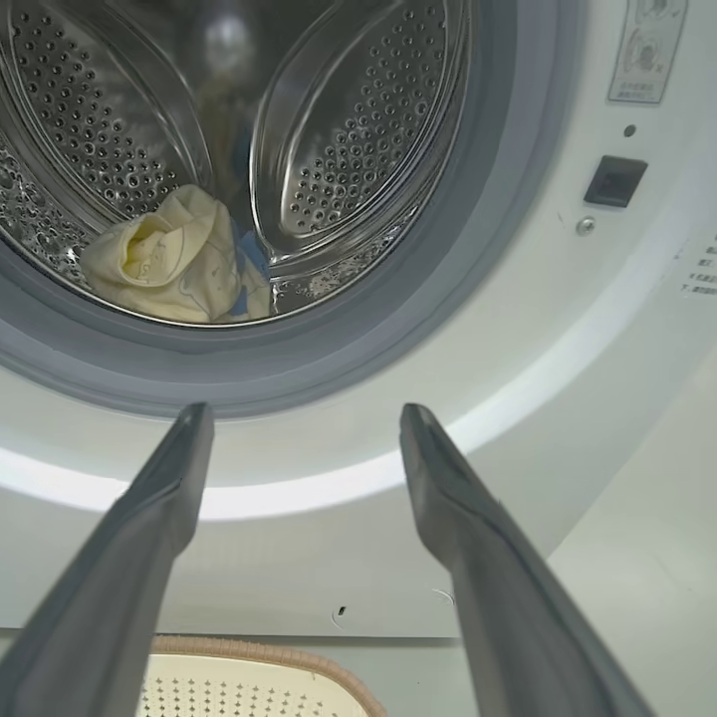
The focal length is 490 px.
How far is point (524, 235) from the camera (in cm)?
23.8
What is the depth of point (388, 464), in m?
0.319
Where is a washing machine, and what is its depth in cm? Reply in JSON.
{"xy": [518, 175], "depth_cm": 21.5}
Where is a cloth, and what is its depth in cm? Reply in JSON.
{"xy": [168, 267], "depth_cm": 31.5}
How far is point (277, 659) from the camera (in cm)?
33.2
